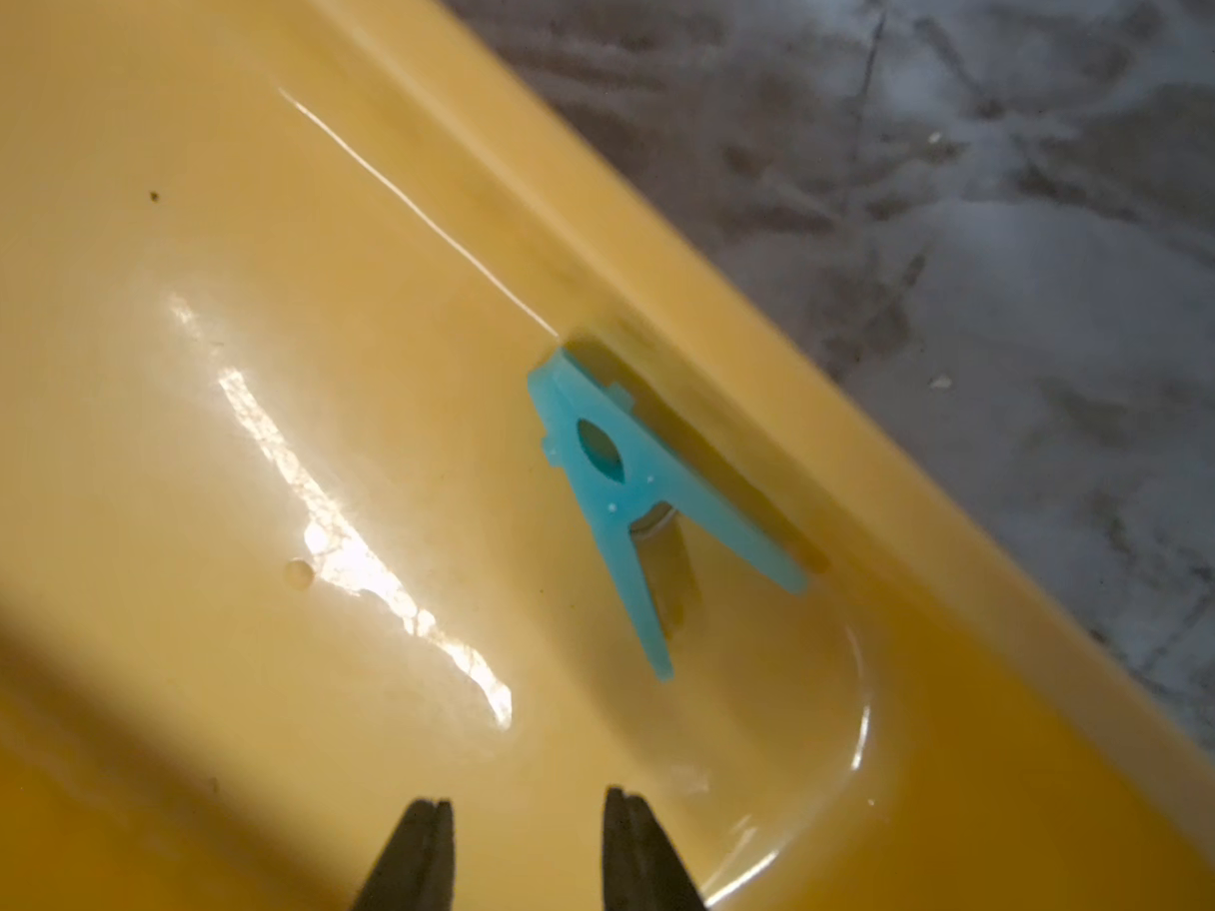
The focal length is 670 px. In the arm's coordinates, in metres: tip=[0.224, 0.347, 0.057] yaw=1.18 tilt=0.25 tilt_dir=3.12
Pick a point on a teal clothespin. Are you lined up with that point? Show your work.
Teal clothespin: at (644, 496)
Spot straight below the gripper: (551, 681)
Error right in the picture ≈ 0.016 m
Error up in the picture ≈ 0.038 m
Picture right, in the arm's axes = (cos(yaw), sin(yaw)) = (cos(1.18), sin(1.18)) = (0.381, 0.925)
Picture up, in the arm's axes = (-sin(yaw), cos(yaw)) = (-0.925, 0.381)
Move = error right × picture right + error up × picture up = 0.016 × (0.381, 0.925) + 0.038 × (-0.925, 0.381) = (-0.029, 0.029) m
Goal = tip + move = (0.224, 0.347) + (-0.029, 0.029) = (0.195, 0.376) m
Length of the move = √((-0.029)² + 0.029²) = 0.041 m
Lined up (within 0.02 m)? 0.041 ≥ 0.02, so no
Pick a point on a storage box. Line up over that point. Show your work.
Storage box: at (50, 373)
Spot straight below the gripper: (551, 681)
Error right in the picture ≈ -0.092 m
Error up in the picture ≈ 0.055 m
Picture right, in the arm's axes = (cos(yaw), sin(yaw)) = (cos(1.18), sin(1.18)) = (0.381, 0.925)
Picture up, in the arm's axes = (-sin(yaw), cos(yaw)) = (-0.925, 0.381)
Move = error right × picture right + error up × picture up = -0.092 × (0.381, 0.925) + 0.055 × (-0.925, 0.381) = (-0.086, -0.064) m
Goal = tip + move = (0.224, 0.347) + (-0.086, -0.064) = (0.138, 0.283) m
Length of the move = √((-0.086)² + (-0.064)²) = 0.107 m
Already lined up (within 0.02 m)? 0.107 ≥ 0.02, so no
